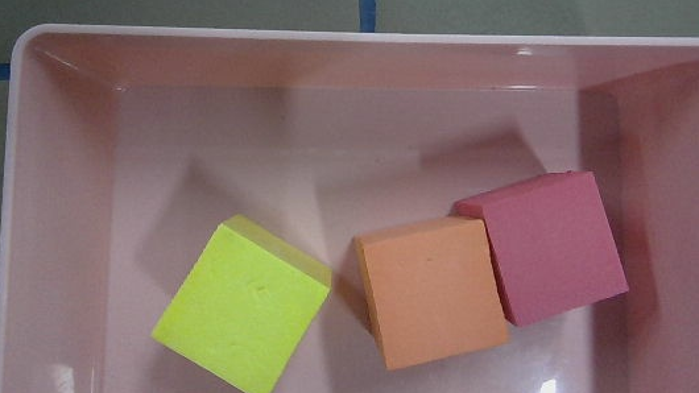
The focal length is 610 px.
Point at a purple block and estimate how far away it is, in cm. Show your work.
Pixel: (554, 253)
Opposite edges: (493, 262), (608, 225)
Apparent size = √((608 − 493)² + (262 − 225)²) = 121 px
Real size ≈ 6.2 cm
Distance from the camera = focal length × real size ÷ apparent size = 610 × 6.2 ÷ 121 = 31.3 cm
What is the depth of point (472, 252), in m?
0.307
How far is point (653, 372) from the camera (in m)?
0.342
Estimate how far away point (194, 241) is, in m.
0.352
